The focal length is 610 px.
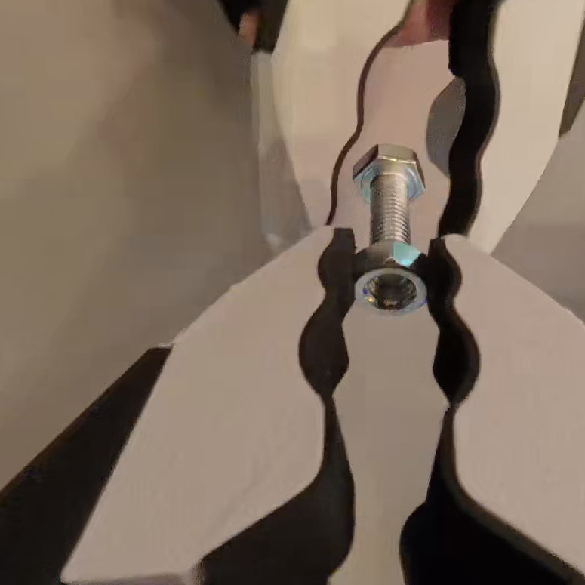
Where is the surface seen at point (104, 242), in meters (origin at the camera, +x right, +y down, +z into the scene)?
(-0.065, -0.018, 0.236)

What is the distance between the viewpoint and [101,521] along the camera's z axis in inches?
2.83

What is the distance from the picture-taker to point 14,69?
23.6 centimetres

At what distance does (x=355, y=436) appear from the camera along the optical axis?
250 millimetres

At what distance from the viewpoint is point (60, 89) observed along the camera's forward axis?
0.239m

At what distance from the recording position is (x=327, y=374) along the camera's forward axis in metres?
0.106

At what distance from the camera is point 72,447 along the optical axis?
8.2cm

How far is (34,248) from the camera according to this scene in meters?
0.230

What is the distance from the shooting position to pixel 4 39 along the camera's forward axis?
0.236 m

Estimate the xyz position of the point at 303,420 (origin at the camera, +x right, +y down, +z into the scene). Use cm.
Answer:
(0.3, 1.7, 8.1)

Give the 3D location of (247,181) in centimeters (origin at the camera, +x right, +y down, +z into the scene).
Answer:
(-1.5, -4.5, 25.3)

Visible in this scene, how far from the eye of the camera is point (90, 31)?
0.801ft
